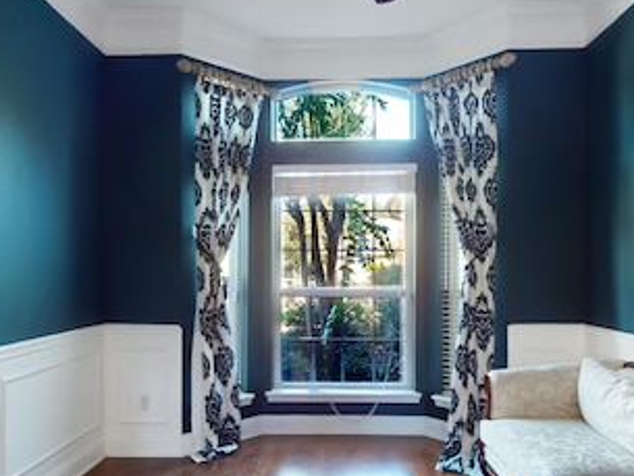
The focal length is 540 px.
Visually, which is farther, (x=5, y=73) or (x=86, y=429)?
(x=86, y=429)

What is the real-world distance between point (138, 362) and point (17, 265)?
1228mm

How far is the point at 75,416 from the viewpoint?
3344mm

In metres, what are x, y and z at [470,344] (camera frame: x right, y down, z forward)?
(1.06, 0.74, 3.67)

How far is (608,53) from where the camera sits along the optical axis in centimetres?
337

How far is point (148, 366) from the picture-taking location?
373 cm

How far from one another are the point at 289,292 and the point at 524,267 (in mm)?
1812

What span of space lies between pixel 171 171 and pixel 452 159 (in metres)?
1.99

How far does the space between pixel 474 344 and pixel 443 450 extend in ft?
2.54

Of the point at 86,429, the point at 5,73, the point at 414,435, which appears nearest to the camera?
the point at 5,73

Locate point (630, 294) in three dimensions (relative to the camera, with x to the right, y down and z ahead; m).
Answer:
(1.80, 0.33, 3.05)

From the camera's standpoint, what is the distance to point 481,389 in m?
3.56

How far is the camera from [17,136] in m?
2.85

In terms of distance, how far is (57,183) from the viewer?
128 inches

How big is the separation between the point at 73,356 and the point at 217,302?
998 mm

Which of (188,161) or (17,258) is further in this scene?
(188,161)

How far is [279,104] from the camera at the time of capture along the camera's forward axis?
4493 mm

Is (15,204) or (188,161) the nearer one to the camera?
(15,204)

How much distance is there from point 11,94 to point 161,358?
187 cm

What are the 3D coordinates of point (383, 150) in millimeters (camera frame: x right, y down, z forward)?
(534, -687, 4360)

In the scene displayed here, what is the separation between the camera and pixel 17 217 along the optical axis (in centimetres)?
281

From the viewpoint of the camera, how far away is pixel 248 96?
4170mm

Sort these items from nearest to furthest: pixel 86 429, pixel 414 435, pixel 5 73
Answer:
pixel 5 73 → pixel 86 429 → pixel 414 435
